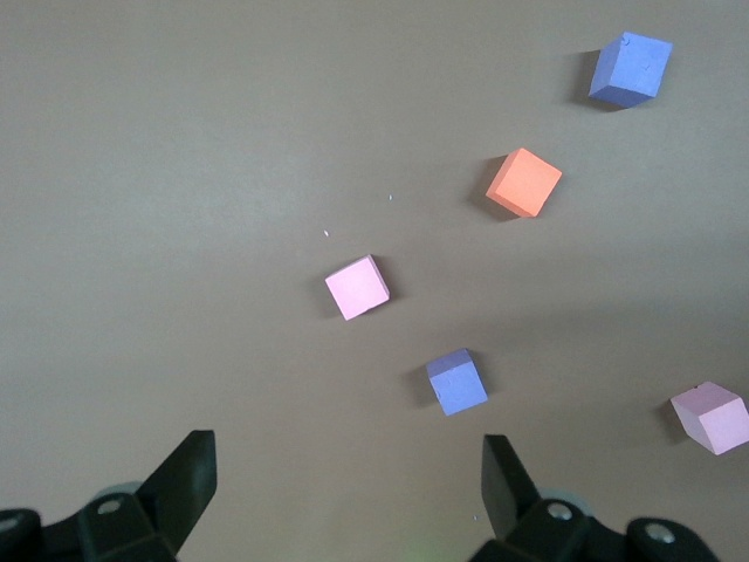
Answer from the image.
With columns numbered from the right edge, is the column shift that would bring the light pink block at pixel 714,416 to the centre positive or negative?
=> positive
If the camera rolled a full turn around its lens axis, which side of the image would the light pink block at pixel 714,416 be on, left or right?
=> right
